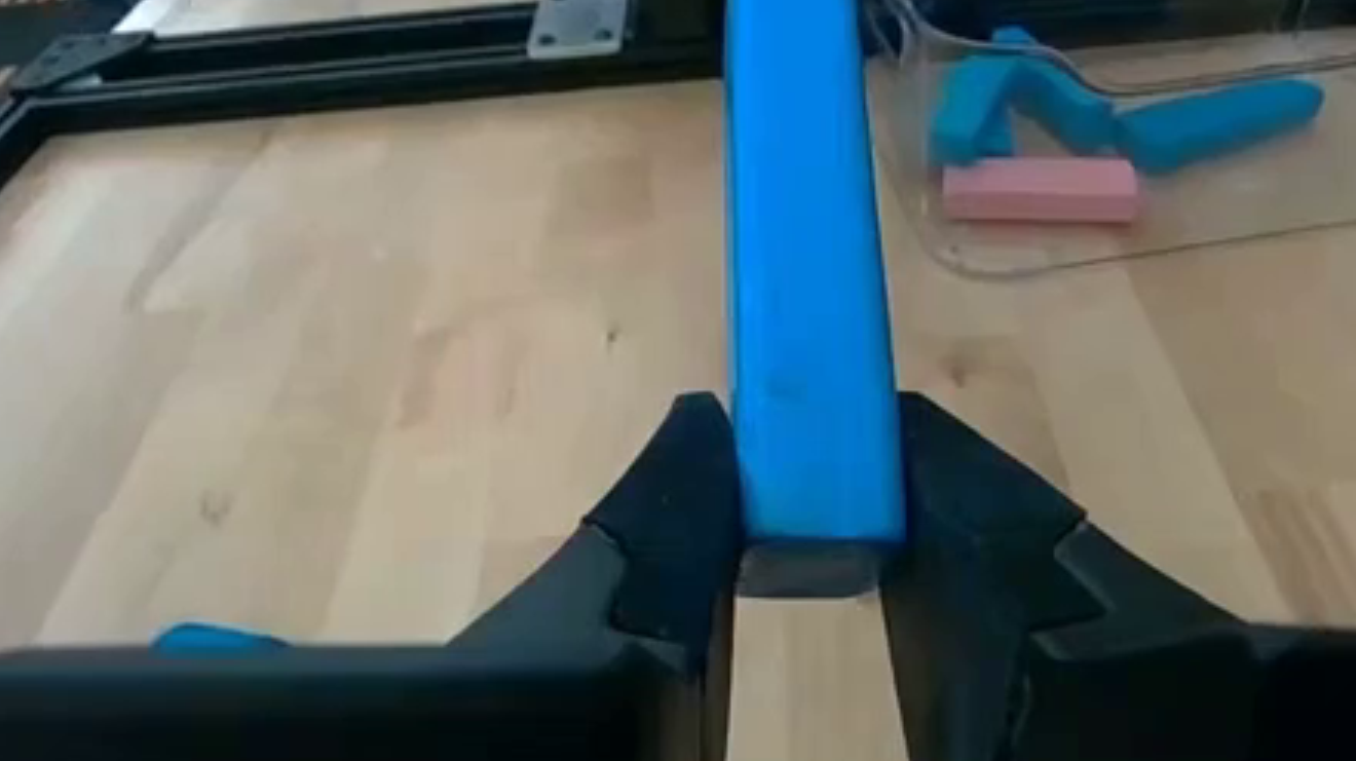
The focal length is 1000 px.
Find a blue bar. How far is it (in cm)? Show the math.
Position in the image: (812, 309)
Edges: (730, 264), (881, 258)
Apparent span = sqrt((881 - 730)^2 + (264 - 258)^2) = 151 px
Actual span: about 1.5 cm
Distance from the camera = focal length * actual span / apparent span = 1000 * 1.5 / 151 = 9.9 cm
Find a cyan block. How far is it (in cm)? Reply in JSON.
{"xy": [1181, 134], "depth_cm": 42.7}
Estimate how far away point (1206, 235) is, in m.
0.398
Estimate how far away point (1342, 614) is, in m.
0.275
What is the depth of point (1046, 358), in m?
0.358
